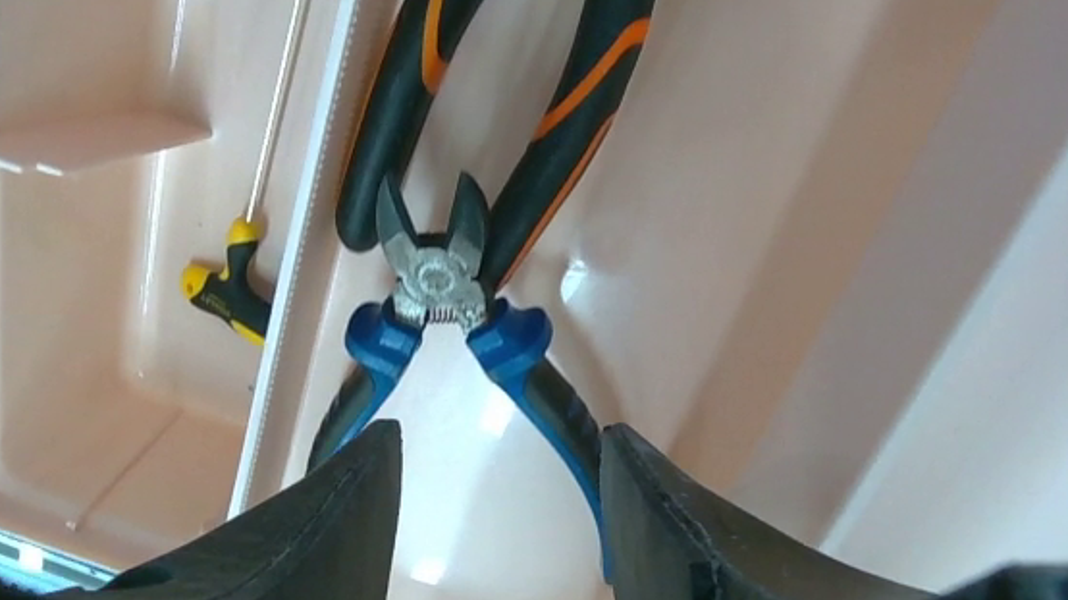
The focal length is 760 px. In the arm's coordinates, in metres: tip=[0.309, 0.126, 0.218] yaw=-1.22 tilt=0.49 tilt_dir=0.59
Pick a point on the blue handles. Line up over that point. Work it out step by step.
Blue handles: at (525, 359)
Where the gripper would land: (526, 333)
Gap right in the picture ~ 0.001 m
Gap up in the picture ~ -0.007 m
Picture right, in the arm's axes = (cos(yaw), sin(yaw)) = (cos(-1.22), sin(-1.22)) = (0.344, -0.939)
Picture up, in the arm's axes = (-sin(yaw), cos(yaw)) = (0.939, 0.344)
Move = gap right * picture right + gap up * picture up = 0.001 * (0.344, -0.939) + (-0.007) * (0.939, 0.344) = (-0.006, -0.003) m
Target = tip + move = (0.309, 0.126) + (-0.006, -0.003) = (0.303, 0.123) m
Length of the move = sqrt((-0.006)**2 + (-0.003)**2) = 0.007 m
Lined up before the move (within 0.02 m)? 0.007 < 0.02, so yes
